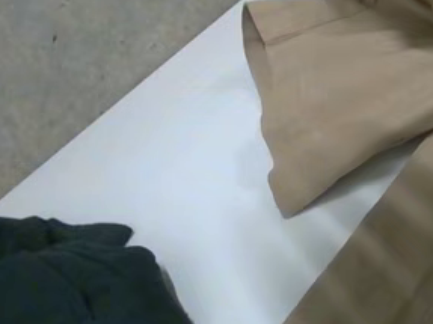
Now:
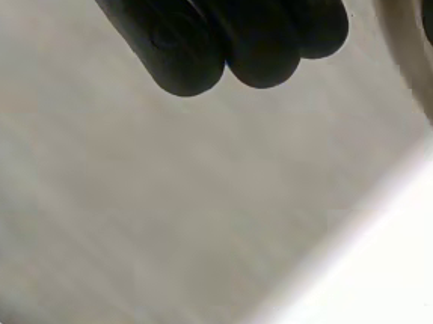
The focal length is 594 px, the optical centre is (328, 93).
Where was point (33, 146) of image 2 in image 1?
out of view
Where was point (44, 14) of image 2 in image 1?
out of view
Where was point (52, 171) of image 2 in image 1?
out of view
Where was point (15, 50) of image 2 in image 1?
out of view
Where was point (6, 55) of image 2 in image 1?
out of view
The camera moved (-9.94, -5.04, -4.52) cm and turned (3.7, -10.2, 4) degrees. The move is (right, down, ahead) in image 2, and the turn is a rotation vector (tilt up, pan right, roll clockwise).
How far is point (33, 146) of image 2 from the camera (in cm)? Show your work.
In image 1: out of view, so can't triangulate
Estimated depth ~ 66.7 cm
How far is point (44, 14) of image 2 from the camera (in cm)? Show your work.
In image 1: out of view, so can't triangulate
Estimated depth ~ 64.9 cm
